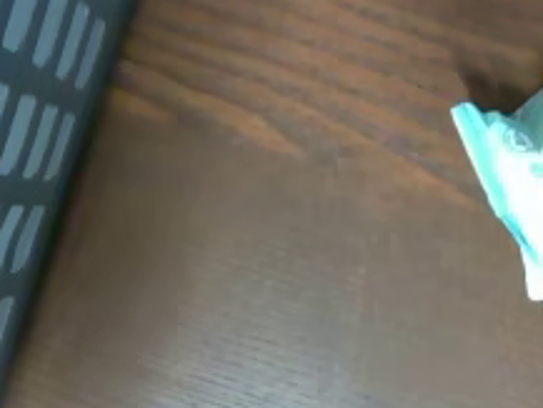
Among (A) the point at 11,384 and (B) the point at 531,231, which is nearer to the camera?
(B) the point at 531,231

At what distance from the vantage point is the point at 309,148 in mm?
350

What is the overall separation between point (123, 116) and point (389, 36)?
0.391 feet

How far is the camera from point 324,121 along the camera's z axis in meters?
0.35

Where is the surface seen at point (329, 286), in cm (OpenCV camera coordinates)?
(2.5, 3.5, 34.5)

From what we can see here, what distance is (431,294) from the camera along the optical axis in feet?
1.11

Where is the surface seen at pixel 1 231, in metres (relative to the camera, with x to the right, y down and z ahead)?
(-0.096, 0.011, 0.302)

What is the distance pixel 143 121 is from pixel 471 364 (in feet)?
0.57

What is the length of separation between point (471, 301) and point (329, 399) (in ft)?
0.24

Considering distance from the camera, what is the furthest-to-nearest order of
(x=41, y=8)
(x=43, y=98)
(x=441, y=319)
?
(x=441, y=319) → (x=43, y=98) → (x=41, y=8)

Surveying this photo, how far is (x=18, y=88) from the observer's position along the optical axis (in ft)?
0.90

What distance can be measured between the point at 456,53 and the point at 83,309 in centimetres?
19.4

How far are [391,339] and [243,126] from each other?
0.363ft

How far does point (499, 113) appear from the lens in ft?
1.01

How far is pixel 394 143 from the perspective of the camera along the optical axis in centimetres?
34.4

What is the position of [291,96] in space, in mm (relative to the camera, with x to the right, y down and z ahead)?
(10, -45, 353)

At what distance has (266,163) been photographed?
1.158ft

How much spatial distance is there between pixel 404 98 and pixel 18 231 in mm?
164

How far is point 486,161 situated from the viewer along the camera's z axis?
0.30 metres

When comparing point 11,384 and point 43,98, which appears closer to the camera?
point 43,98

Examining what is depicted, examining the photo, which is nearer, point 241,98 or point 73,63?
point 73,63

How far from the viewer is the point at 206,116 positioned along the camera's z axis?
359mm

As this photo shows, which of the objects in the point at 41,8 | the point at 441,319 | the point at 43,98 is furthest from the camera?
the point at 441,319
